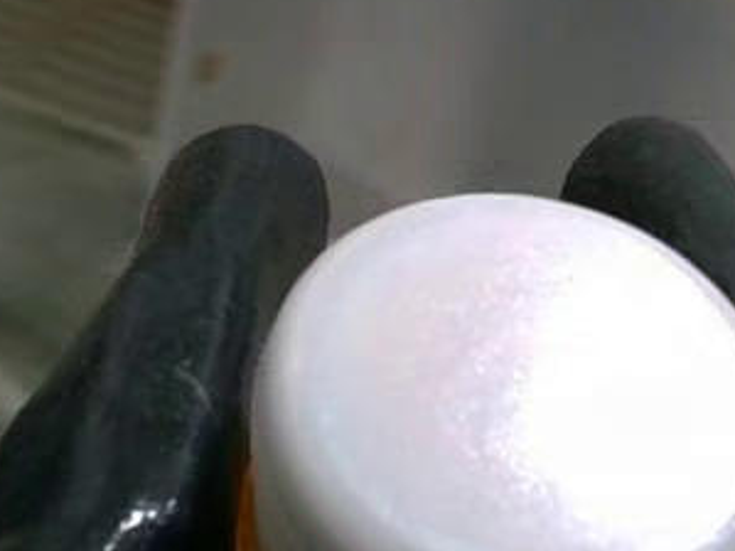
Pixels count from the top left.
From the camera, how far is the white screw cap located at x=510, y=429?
0.059 metres

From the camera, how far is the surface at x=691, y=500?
0.057 metres

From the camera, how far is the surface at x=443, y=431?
0.058 metres

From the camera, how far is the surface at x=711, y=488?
0.057 metres

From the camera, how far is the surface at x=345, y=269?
0.063 metres

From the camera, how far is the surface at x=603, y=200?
0.091 metres

